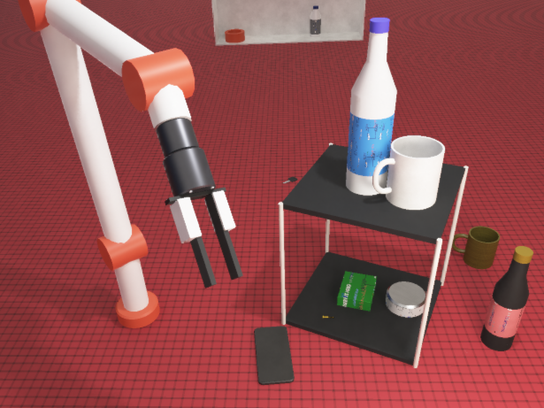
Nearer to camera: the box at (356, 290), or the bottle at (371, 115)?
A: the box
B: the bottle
B
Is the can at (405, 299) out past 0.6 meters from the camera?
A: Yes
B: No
A
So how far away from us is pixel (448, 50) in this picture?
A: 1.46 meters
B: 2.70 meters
B
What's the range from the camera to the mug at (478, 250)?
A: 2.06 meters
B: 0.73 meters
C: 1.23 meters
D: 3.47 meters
C
